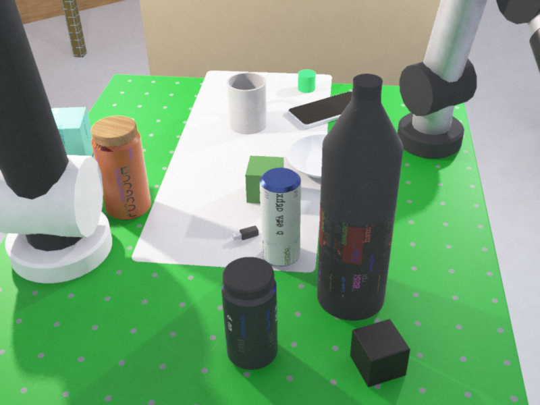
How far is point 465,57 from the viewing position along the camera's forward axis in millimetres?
1018

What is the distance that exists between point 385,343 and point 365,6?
96.2 cm

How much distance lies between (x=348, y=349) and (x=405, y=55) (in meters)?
0.940

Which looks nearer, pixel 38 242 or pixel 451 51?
pixel 38 242

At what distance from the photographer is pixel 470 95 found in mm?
1079

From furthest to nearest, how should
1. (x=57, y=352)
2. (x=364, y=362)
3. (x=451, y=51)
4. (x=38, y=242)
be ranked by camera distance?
(x=451, y=51) > (x=38, y=242) > (x=57, y=352) > (x=364, y=362)

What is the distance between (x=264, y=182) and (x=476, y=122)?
5.827 feet

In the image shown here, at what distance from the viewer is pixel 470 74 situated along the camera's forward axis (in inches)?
41.70

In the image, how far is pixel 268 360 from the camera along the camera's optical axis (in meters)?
0.769

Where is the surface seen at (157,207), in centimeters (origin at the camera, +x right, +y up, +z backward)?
(-17.3, -0.8, -102.1)

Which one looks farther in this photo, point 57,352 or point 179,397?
point 57,352

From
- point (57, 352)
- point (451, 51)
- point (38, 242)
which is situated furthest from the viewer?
point (451, 51)

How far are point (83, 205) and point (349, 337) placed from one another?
0.380 metres

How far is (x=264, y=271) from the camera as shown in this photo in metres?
0.715

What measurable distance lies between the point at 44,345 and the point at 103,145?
0.278m

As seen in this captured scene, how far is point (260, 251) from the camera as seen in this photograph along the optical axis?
0.937 meters

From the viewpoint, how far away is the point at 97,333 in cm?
82.3

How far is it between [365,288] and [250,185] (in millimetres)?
284

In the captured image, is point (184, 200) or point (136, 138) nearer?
point (136, 138)

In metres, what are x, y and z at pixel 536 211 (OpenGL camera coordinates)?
(0.806, -0.028, -2.007)

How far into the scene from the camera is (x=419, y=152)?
43.63 inches

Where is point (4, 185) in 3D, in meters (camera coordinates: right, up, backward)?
(-0.335, 0.022, -0.837)

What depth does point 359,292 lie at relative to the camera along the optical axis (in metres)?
0.801
